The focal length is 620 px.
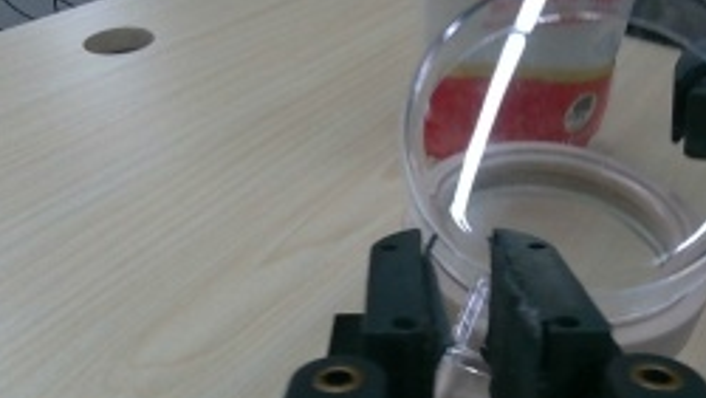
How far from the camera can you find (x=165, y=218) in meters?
0.30

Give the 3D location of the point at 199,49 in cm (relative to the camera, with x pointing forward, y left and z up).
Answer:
(46.1, 10.9, 10.7)

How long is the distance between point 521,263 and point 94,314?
214mm

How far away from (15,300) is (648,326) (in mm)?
247

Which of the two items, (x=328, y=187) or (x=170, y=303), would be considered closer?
(x=170, y=303)

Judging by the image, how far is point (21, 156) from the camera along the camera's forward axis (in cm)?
34.9

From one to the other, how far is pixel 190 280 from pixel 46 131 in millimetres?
160

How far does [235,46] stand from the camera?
46.5 cm

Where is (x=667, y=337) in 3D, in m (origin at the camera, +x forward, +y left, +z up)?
(0.116, -0.063, -0.028)

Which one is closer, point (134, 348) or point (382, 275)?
point (382, 275)

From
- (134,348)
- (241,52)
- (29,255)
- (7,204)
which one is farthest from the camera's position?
(241,52)

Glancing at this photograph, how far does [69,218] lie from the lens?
305mm

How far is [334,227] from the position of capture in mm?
299

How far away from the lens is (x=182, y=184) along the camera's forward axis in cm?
32.7

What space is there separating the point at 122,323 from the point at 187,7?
1.135ft

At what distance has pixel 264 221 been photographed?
0.994 feet

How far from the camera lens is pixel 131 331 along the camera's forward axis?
249 mm
